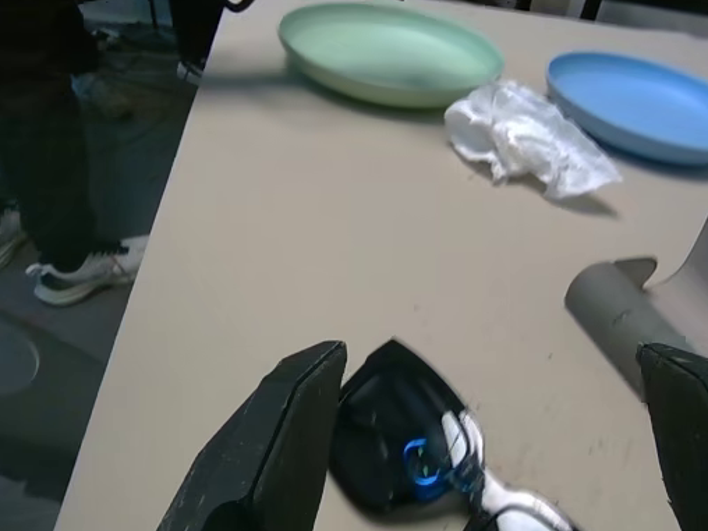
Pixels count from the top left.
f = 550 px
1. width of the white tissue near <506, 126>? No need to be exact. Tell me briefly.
roughly 2 inches
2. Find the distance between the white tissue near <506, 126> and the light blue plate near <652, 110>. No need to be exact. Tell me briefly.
approx 8 inches
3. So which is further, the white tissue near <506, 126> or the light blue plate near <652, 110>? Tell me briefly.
Looks like the light blue plate.
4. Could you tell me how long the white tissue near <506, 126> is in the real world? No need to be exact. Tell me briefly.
About 4 inches.
